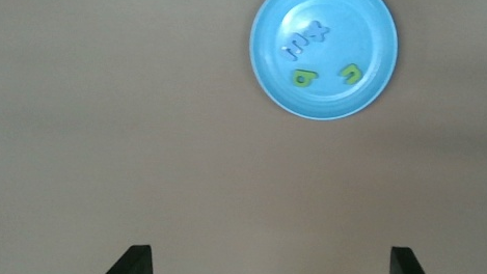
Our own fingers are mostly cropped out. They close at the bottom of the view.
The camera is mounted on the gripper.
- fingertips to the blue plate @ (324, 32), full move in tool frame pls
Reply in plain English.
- Go 0.049 metres right, 0.145 metres up and 0.410 metres forward.
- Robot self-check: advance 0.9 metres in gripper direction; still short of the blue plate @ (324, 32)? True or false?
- false
